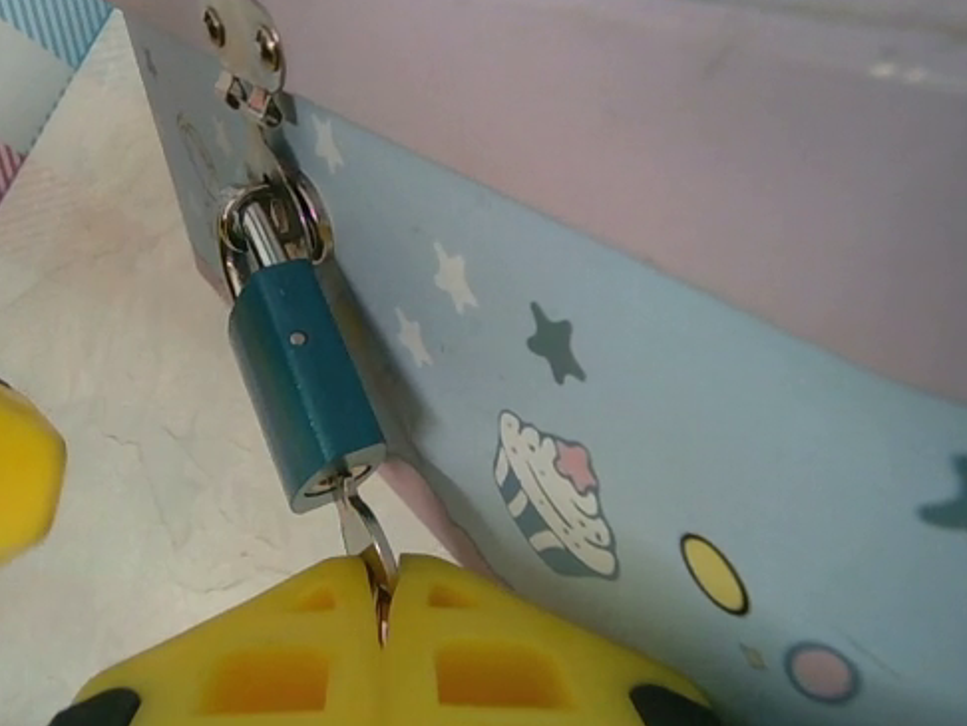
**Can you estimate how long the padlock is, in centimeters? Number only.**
4.0

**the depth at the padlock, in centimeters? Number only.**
8.8

